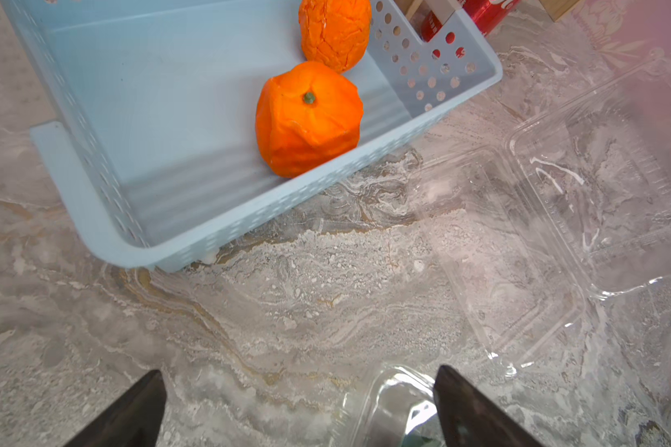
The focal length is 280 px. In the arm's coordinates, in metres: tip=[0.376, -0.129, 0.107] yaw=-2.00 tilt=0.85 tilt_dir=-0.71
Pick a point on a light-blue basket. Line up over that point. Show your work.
Light-blue basket: pixel (155, 61)
Where the gripper would land: (257, 356)
Offset right in the image ~ -0.092 m
Offset up in the image ~ 0.206 m
Image right, in the arm's axes = (cos(yaw), sin(yaw)) = (cos(-2.00), sin(-2.00)) = (-0.416, -0.909)
Image up, in the arm's axes = (-sin(yaw), cos(yaw)) = (0.909, -0.416)
Move = offset right * image right + offset up * image up = -0.092 * (-0.416, -0.909) + 0.206 * (0.909, -0.416) = (0.226, -0.002) m
New position = tip + move = (0.376, -0.129) + (0.226, -0.002) = (0.602, -0.131) m
Length of the move = sqrt(0.226**2 + (-0.002)**2) = 0.226 m
Lined up already (within 0.02 m)? 0.226 >= 0.02, so no
